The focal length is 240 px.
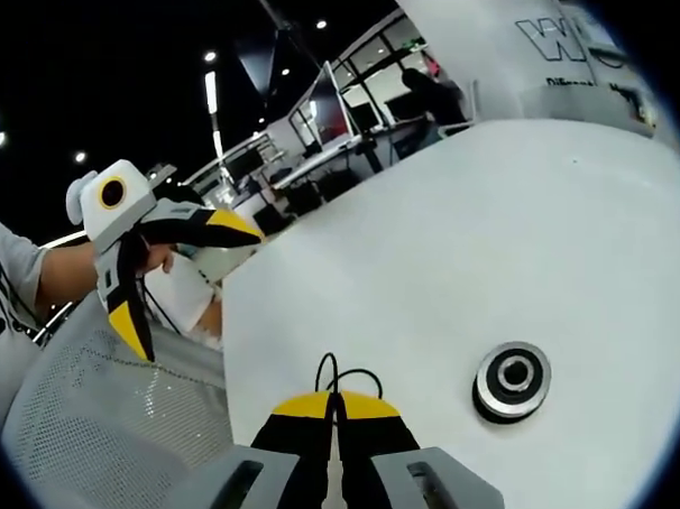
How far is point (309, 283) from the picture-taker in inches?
11.22

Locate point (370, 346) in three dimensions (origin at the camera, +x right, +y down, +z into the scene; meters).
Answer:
(0.023, 0.068, 0.165)

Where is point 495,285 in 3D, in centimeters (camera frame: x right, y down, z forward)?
(11.9, 2.1, 15.3)

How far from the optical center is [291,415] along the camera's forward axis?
0.07 m

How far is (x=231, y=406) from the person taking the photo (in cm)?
16.4

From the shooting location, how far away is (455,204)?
0.29 meters

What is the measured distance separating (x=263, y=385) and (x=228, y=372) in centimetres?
6.2

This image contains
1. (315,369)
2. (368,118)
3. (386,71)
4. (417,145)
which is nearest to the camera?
(315,369)

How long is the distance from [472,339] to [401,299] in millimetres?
73

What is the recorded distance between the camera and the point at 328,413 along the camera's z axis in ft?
0.25

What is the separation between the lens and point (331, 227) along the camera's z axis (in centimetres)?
41.5

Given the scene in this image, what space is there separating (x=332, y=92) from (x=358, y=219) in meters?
0.41

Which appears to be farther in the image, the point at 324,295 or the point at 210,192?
the point at 210,192

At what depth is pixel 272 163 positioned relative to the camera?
3890mm

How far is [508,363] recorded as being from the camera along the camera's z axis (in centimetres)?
8.5

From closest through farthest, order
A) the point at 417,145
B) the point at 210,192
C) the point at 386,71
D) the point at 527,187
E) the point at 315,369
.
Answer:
the point at 315,369, the point at 527,187, the point at 417,145, the point at 386,71, the point at 210,192

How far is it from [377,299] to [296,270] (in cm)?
15.8

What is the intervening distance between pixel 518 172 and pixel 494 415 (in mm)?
364

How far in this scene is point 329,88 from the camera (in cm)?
53.5

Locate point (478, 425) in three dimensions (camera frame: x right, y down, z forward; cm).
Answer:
(7.2, 8.6, 8.3)

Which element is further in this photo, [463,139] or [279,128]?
[279,128]

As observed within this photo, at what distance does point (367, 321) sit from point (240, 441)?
0.477ft

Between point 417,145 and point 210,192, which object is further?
point 210,192
